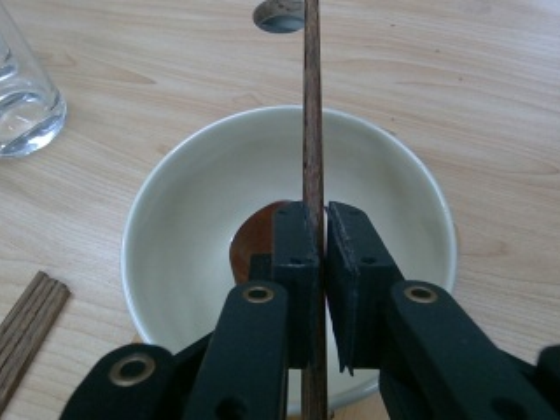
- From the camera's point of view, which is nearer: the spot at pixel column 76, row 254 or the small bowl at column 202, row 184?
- the small bowl at column 202, row 184
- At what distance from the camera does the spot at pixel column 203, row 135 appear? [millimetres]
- 163 mm
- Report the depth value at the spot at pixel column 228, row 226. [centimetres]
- 19.0 cm
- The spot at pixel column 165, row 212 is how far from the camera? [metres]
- 0.159 m
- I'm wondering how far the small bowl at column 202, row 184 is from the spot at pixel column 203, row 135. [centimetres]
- 2.3 cm
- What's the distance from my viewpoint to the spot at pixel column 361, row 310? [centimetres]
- 7.6 cm
